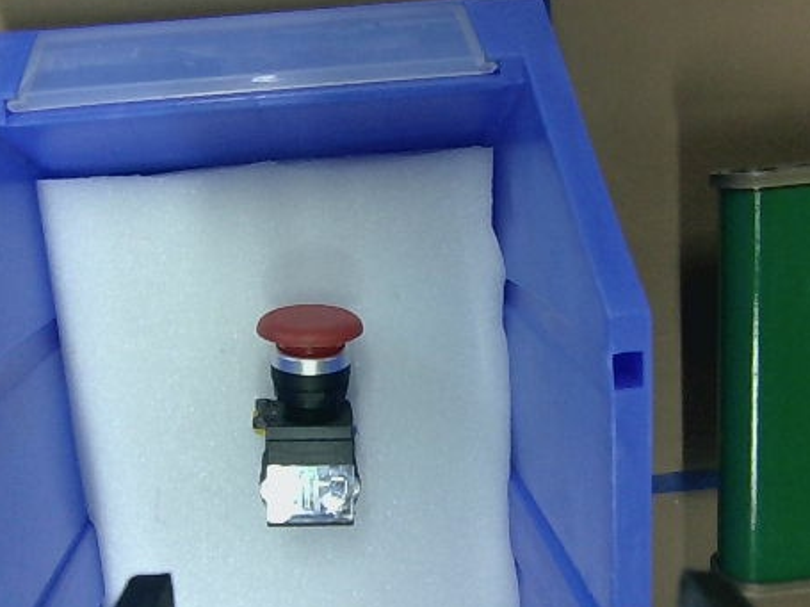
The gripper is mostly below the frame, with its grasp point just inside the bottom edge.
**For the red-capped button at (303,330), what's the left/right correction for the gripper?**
left 3.7 cm

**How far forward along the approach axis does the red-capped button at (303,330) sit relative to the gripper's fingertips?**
approximately 13.2 cm

